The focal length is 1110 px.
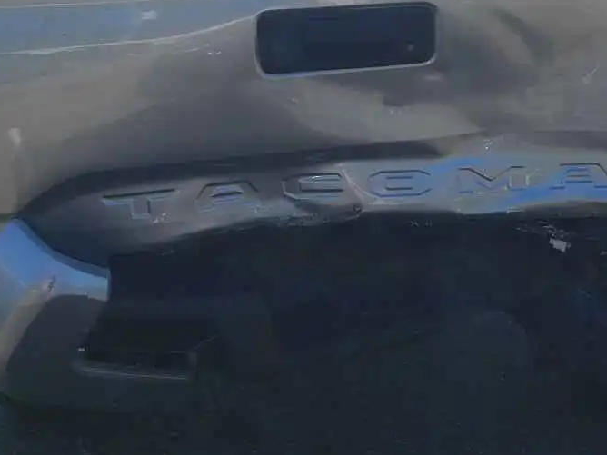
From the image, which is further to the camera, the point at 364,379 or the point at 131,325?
the point at 364,379

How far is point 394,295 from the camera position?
8.77 feet

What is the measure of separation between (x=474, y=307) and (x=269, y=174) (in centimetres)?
59

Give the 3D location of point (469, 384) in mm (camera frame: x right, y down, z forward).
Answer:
(585, 550, 3952)

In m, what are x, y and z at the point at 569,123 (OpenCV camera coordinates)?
(0.60, -0.24, 2.50)

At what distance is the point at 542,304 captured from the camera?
2740 millimetres

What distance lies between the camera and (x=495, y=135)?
2.51 metres

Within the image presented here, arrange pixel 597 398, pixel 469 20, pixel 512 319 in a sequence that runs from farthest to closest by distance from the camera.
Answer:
pixel 597 398 > pixel 512 319 > pixel 469 20

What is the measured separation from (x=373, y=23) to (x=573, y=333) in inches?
36.7

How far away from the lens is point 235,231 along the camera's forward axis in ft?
8.38

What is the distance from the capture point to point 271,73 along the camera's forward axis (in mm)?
2457

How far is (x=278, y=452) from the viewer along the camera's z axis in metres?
3.55

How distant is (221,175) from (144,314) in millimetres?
351

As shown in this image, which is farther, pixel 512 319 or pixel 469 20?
pixel 512 319

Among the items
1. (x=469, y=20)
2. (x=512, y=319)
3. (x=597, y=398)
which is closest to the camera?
(x=469, y=20)

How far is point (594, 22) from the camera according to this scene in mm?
2422

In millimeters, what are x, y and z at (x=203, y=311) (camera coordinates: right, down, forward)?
(-221, 184, 2521)

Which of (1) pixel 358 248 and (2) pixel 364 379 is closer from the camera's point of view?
(1) pixel 358 248

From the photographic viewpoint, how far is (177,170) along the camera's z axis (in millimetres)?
2528

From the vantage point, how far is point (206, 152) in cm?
252

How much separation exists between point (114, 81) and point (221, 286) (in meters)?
0.52

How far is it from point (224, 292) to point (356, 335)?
340 mm

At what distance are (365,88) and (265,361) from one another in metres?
0.67
